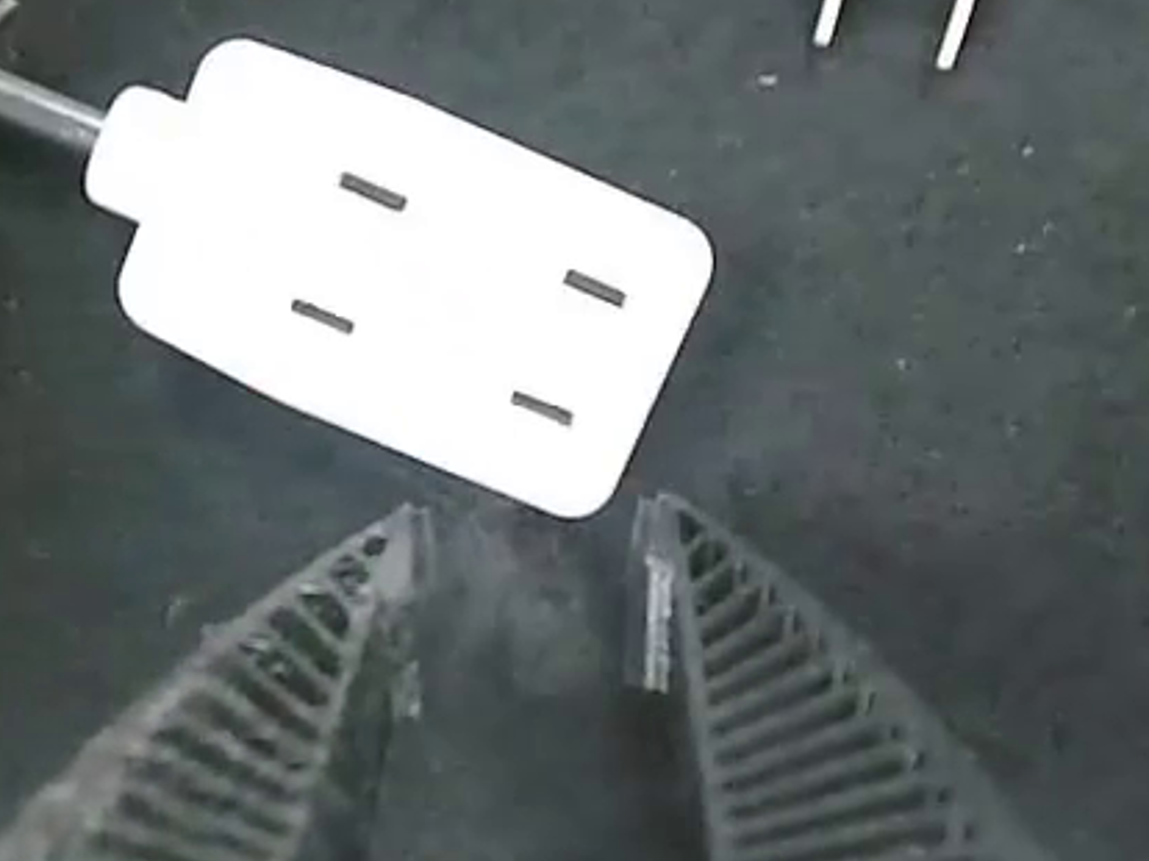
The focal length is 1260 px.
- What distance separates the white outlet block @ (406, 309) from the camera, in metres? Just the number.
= 0.120
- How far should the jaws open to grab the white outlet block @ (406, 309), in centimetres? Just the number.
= 3.2
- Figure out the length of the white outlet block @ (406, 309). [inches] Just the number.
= 2.3
